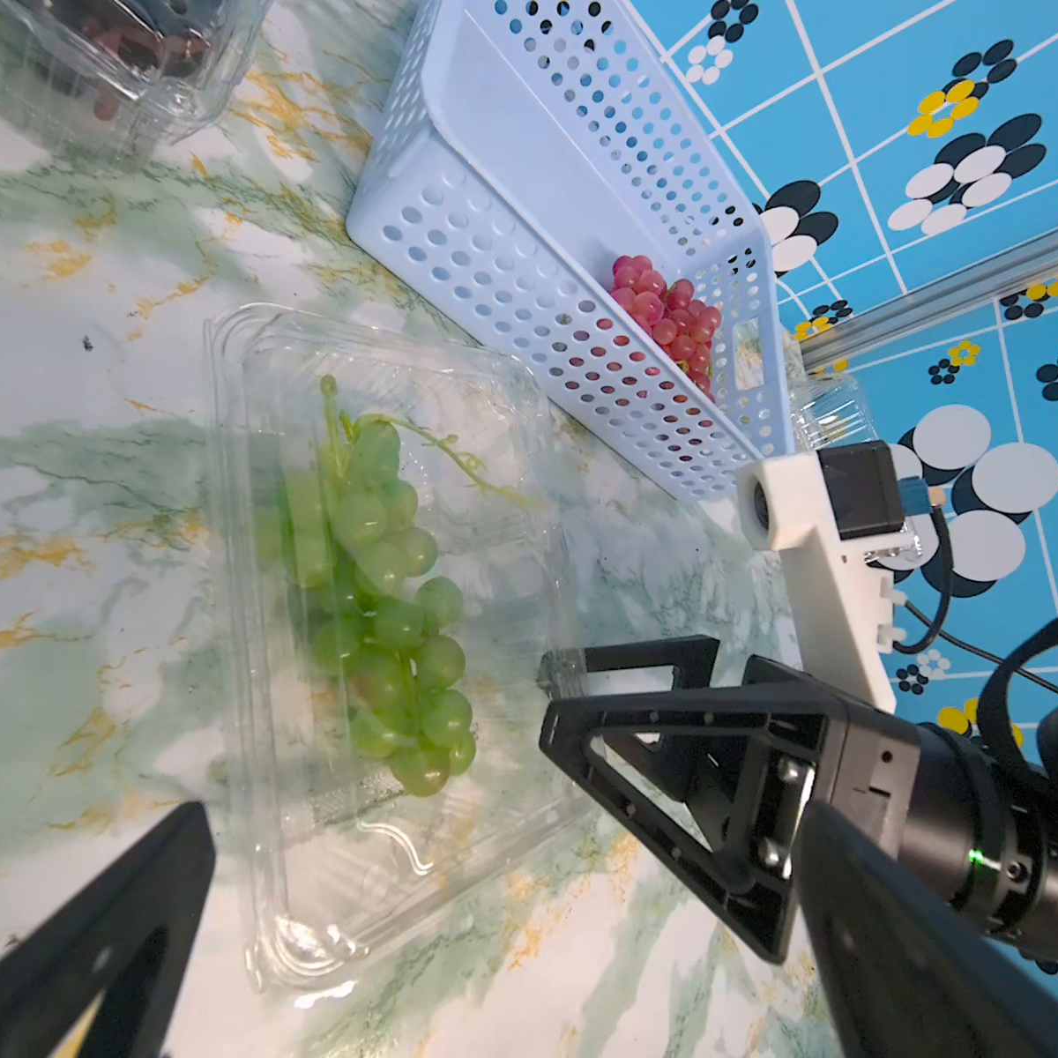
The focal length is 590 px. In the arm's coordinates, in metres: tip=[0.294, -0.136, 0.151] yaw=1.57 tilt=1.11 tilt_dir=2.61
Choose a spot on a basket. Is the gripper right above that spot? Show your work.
Basket: pixel (486, 248)
Going straight down, the gripper lands at: (172, 803)
Offset right in the picture ≈ 0.070 m
Offset up in the picture ≈ 0.216 m
Picture right, in the arm's axes = (cos(yaw), sin(yaw)) = (cos(1.57), sin(1.57)) = (0.001, 1.000)
Picture up, in the arm's axes = (-sin(yaw), cos(yaw)) = (-1.000, 0.001)
Move = offset right × picture right + offset up × picture up = 0.070 × (0.001, 1.000) + 0.216 × (-1.000, 0.001) = (-0.216, 0.070) m
Target = tip + move = (0.294, -0.136) + (-0.216, 0.070) = (0.078, -0.066) m
Distance to move = √((-0.216)² + 0.070²) = 0.227 m
Lined up (within 0.02 m)? 0.227 ≥ 0.02, so no
